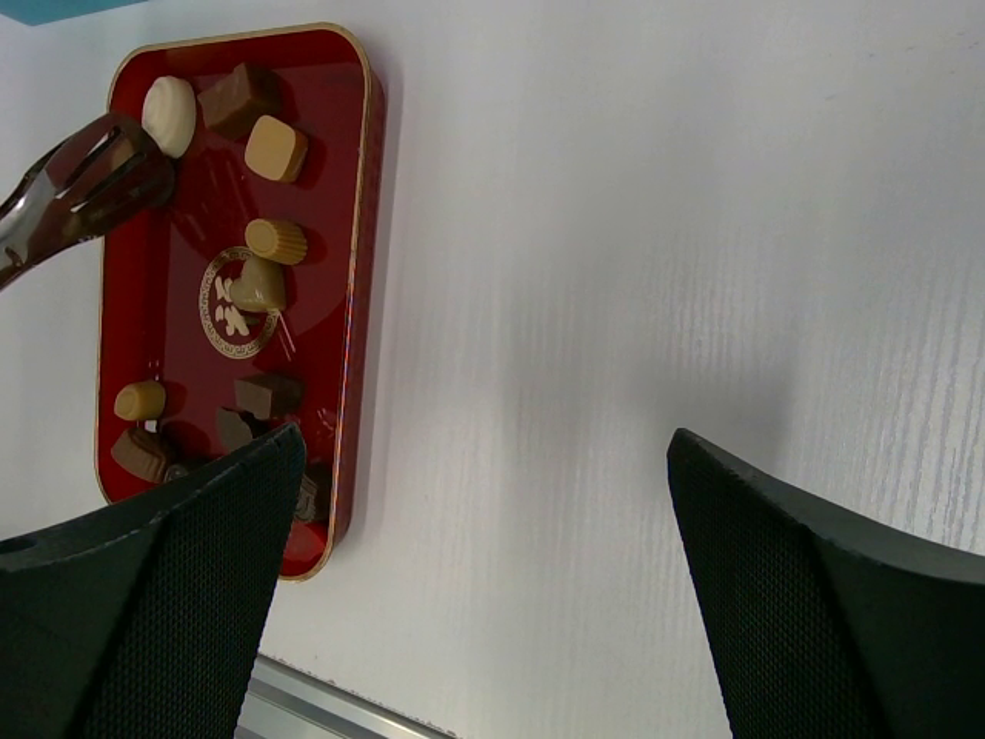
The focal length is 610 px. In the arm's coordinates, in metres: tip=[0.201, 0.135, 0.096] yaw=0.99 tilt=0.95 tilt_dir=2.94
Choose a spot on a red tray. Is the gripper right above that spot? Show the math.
Red tray: at (159, 331)
Where the gripper would land: (590, 414)
Error right in the image ≈ -0.239 m
Error up in the image ≈ 0.034 m
Image right, in the arm's axes = (cos(yaw), sin(yaw)) = (cos(0.99), sin(0.99)) = (0.549, 0.836)
Image up, in the arm's axes = (-sin(yaw), cos(yaw)) = (-0.836, 0.549)
Move = error right · image right + error up · image up = -0.239 · (0.549, 0.836) + 0.034 · (-0.836, 0.549) = (-0.160, -0.181) m
Target = tip + move = (0.201, 0.135) + (-0.160, -0.181) = (0.041, -0.046) m
Length of the move = √((-0.160)² + (-0.181)²) = 0.242 m
Lined up (within 0.02 m)? 0.242 ≥ 0.02, so no
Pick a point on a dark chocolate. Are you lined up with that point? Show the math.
Dark chocolate: at (271, 396)
Where the gripper would land: (590, 414)
Error right in the image ≈ -0.136 m
Error up in the image ≈ 0.004 m
Image right, in the arm's axes = (cos(yaw), sin(yaw)) = (cos(0.99), sin(0.99)) = (0.549, 0.836)
Image up, in the arm's axes = (-sin(yaw), cos(yaw)) = (-0.836, 0.549)
Move = error right · image right + error up · image up = -0.136 · (0.549, 0.836) + 0.004 · (-0.836, 0.549) = (-0.078, -0.112) m
Target = tip + move = (0.201, 0.135) + (-0.078, -0.112) = (0.123, 0.023) m
Length of the move = √((-0.078)² + (-0.112)²) = 0.136 m
Lined up (within 0.02 m)? 0.136 ≥ 0.02, so no
